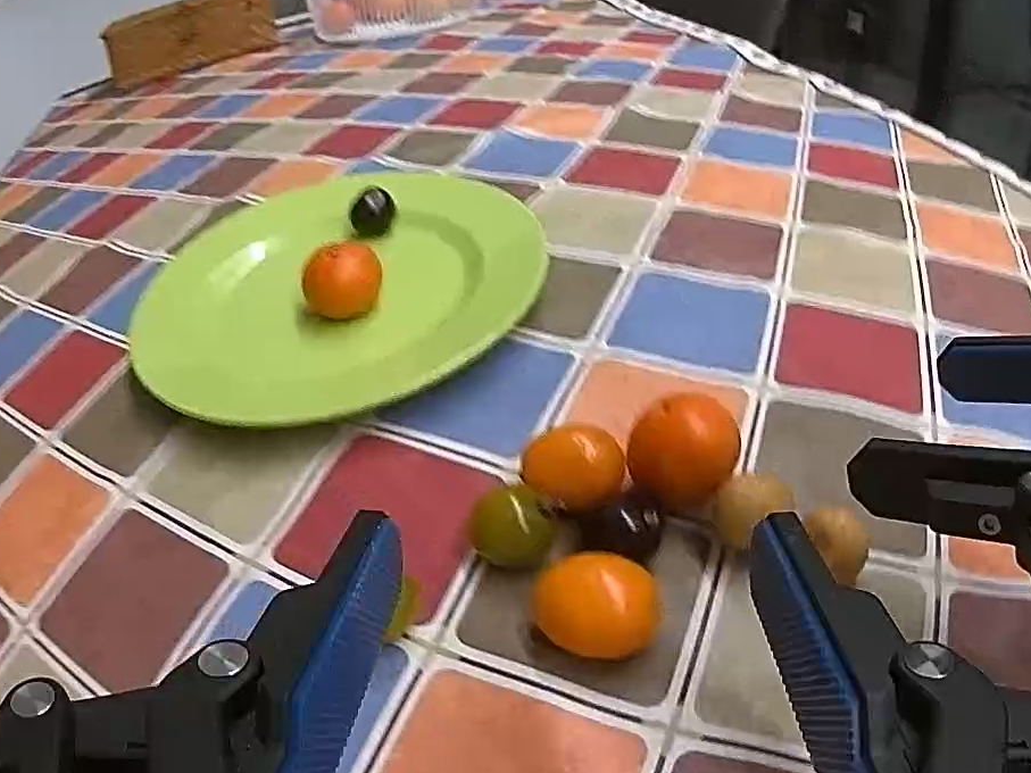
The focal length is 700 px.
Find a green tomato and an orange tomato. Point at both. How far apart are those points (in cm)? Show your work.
Green tomato: pixel (510, 530), depth ≈ 21.1 cm
Orange tomato: pixel (592, 603), depth ≈ 18.6 cm
Difference in the image plane ≈ 2.9 cm
Depth difference = 21.1 - 18.6 = 2.5 cm
Distance = sqrt(difference in the image plane^2 + depth difference^2) = sqrt(2.9^2 + 2.5^2) = 3.8 cm
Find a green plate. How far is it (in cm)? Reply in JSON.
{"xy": [226, 340], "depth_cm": 31.7}
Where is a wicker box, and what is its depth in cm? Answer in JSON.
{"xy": [226, 22], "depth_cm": 80.8}
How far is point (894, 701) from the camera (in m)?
0.07
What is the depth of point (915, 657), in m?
0.07
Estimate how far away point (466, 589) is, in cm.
21.6
